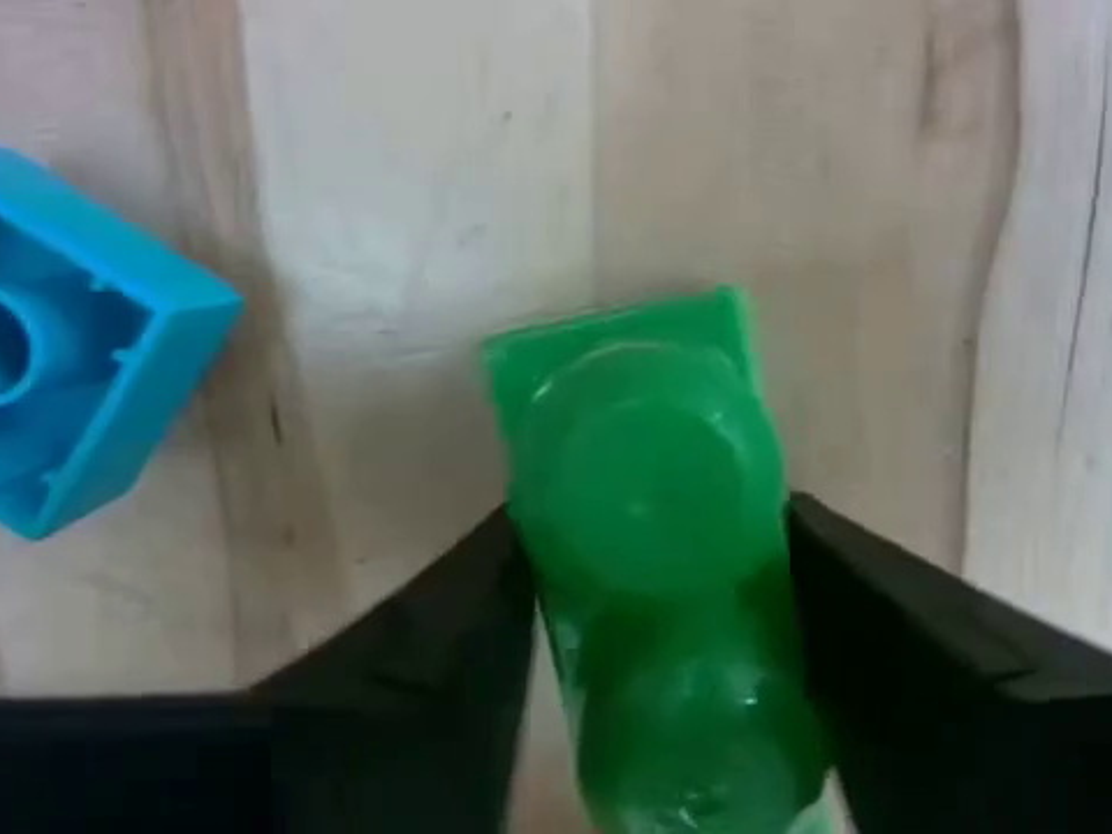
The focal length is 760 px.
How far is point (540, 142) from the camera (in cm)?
10.5
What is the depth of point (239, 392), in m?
0.112
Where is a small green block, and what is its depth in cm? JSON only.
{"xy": [647, 522], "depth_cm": 8.1}
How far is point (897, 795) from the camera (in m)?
0.074
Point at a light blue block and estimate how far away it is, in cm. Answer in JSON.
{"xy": [22, 427], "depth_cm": 9.1}
